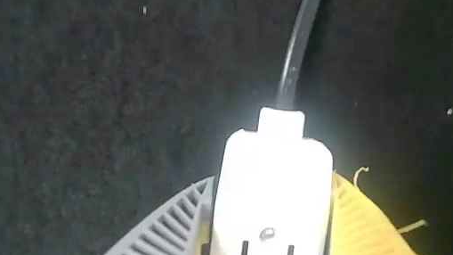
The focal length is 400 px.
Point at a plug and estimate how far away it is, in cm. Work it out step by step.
Location: (271, 211)
Edge pixels: (213, 210), (327, 222)
Span in pixels = sqrt((327 - 213)**2 + (222 - 210)**2) = 115 px
Real span ~ 2.9 cm
Distance = focal length * real span / span in pixels = 400 * 2.9 / 115 = 10.1 cm
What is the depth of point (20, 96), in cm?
11.0
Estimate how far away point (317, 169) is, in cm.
10.6
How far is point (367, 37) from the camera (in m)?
0.112
